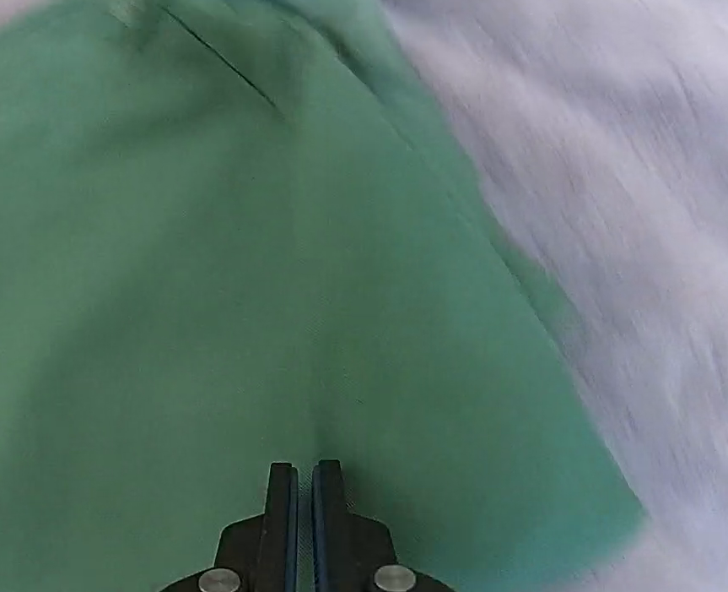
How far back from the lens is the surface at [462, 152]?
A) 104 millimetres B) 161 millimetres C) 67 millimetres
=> B
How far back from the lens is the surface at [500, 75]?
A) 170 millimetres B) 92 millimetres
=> A
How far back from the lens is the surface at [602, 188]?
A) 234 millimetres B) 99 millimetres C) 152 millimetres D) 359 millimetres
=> C
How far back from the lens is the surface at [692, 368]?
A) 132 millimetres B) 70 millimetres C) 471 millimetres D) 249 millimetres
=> A
